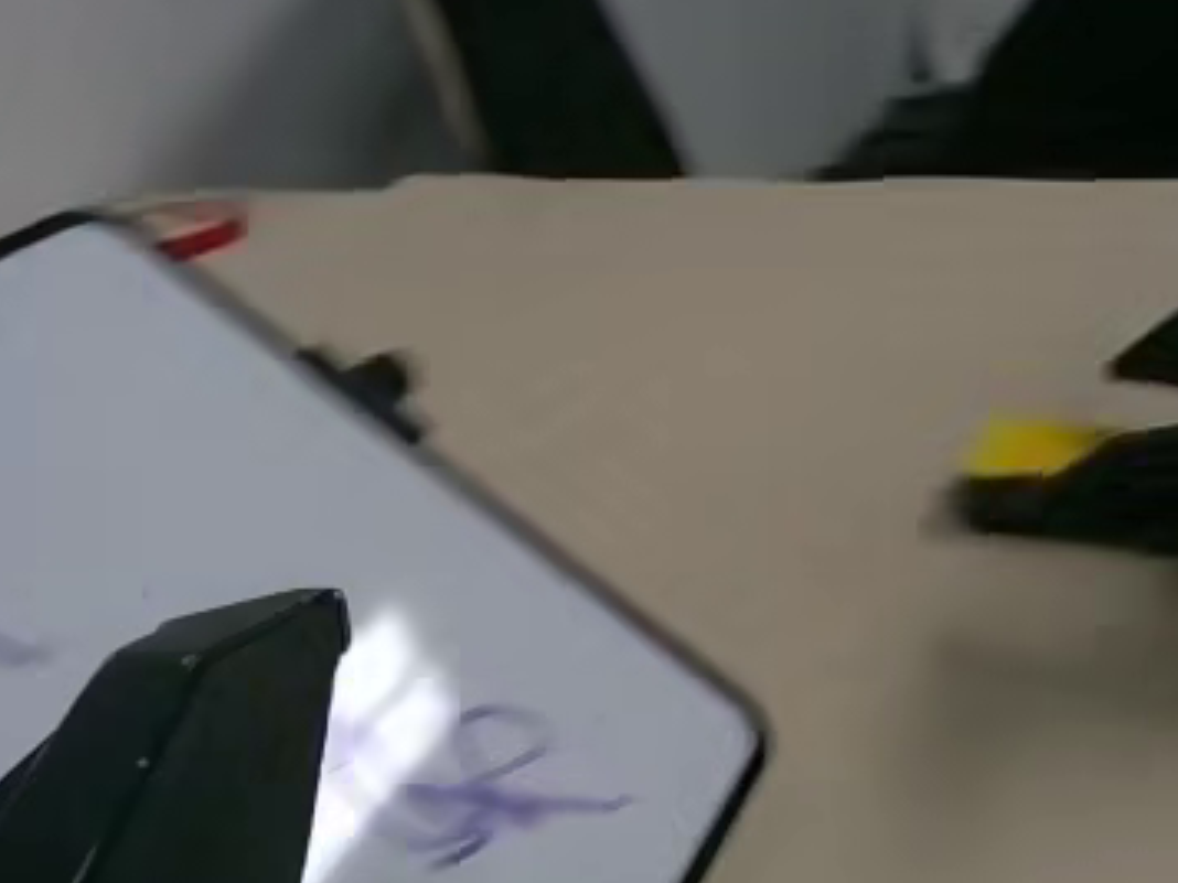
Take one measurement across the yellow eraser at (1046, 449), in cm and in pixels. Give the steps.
True span ≈ 3.7 cm
Endpoints: (974, 449), (1096, 449)
Span in pixels = 1096 - 974 = 122 px
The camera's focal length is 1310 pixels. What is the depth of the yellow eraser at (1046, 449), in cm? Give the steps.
Distance from the camera = focal length × true span / span in pixels = 1310 × 3.7 / 122 = 39.7 cm
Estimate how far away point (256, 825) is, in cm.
8.2
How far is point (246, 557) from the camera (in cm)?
25.8
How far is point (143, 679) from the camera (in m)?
0.08
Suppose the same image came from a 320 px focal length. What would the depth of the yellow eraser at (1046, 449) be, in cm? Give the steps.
Distance from the camera = focal length × true span / span in pixels = 320 × 3.7 / 122 = 9.7 cm
